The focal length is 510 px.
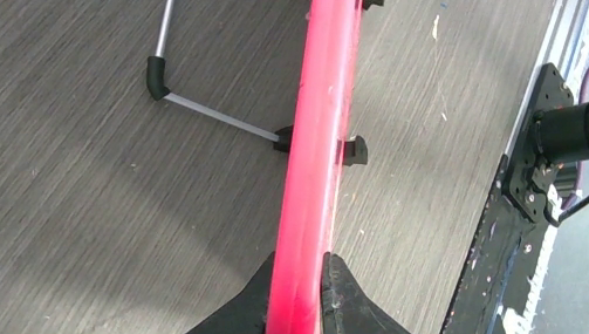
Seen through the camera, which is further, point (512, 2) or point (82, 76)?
point (512, 2)

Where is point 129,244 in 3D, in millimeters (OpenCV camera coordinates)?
(-96, 45, 296)

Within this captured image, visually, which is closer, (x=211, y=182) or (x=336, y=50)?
(x=336, y=50)

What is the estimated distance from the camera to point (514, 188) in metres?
0.534

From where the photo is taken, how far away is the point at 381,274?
412 mm

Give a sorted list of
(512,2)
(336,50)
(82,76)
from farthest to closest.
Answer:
(512,2) → (82,76) → (336,50)

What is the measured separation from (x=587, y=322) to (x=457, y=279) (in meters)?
0.268

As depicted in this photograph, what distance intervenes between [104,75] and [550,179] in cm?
49.5

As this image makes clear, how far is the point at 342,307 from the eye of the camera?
97 mm

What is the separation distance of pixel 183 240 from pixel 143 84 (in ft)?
0.323

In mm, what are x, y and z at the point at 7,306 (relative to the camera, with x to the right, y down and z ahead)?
(-146, 71, 255)

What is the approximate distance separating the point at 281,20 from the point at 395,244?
0.203 m

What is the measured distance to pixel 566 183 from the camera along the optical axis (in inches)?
23.87

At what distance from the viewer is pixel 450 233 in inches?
18.63

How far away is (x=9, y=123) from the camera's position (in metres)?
0.269

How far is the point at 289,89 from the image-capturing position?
38.2cm

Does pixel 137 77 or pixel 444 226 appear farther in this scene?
pixel 444 226

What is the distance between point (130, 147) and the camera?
0.305 metres

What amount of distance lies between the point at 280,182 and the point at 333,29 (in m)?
0.282

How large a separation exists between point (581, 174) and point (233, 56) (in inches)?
19.68

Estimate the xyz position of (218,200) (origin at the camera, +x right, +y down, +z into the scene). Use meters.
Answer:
(-0.050, 0.023, 0.334)

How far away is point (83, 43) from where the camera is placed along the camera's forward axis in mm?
297

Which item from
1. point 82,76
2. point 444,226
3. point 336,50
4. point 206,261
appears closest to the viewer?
point 336,50
